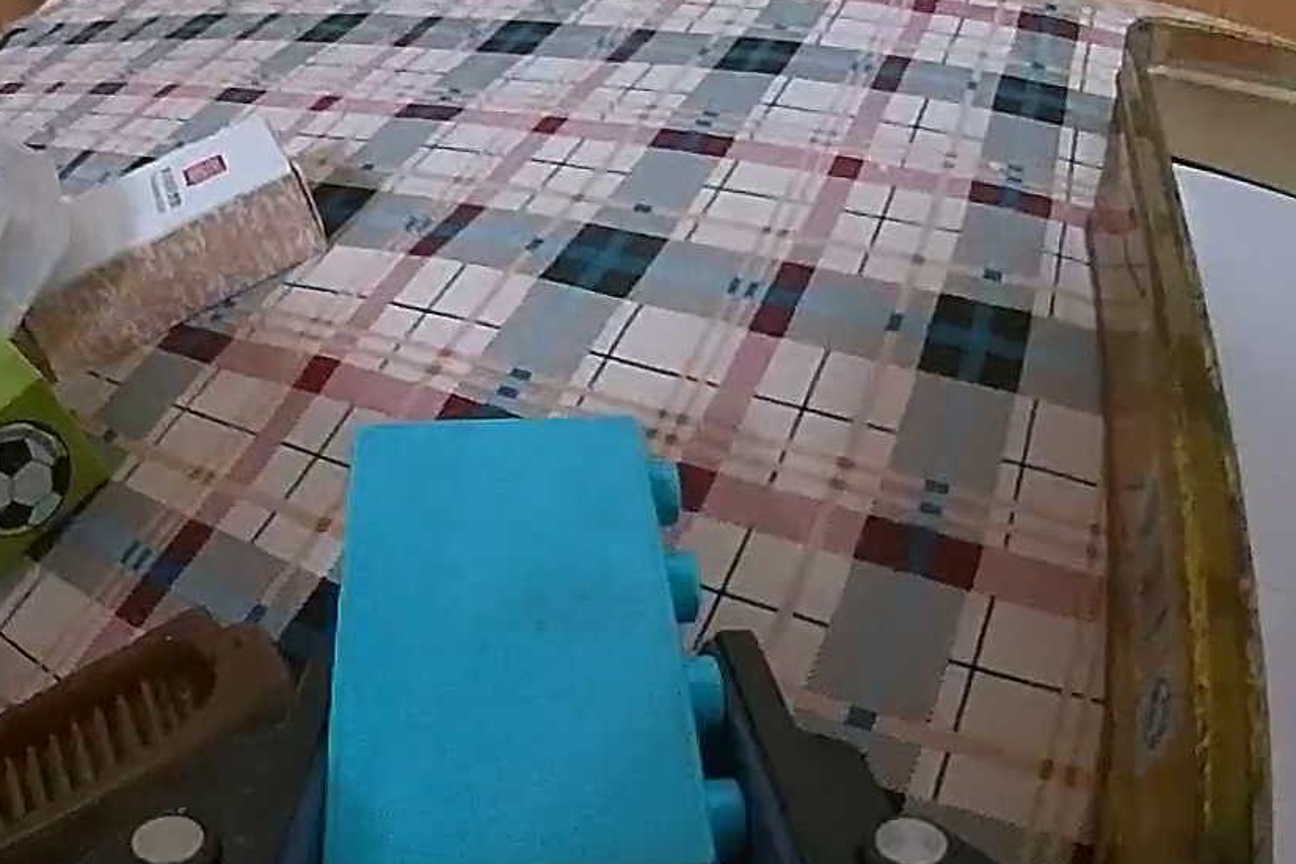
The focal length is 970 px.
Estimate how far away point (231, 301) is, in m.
0.233
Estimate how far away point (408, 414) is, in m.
0.194
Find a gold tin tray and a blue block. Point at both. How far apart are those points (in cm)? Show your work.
Gold tin tray: pixel (1150, 428), depth ≈ 12.4 cm
Blue block: pixel (507, 657), depth ≈ 10.1 cm
Offset across the image ≈ 9.9 cm
Depth offset = 12.4 - 10.1 = 2.3 cm
Distance = sqrt(offset across the image^2 + depth offset^2) = sqrt(9.9^2 + 2.3^2) = 10.2 cm
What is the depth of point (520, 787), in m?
0.090
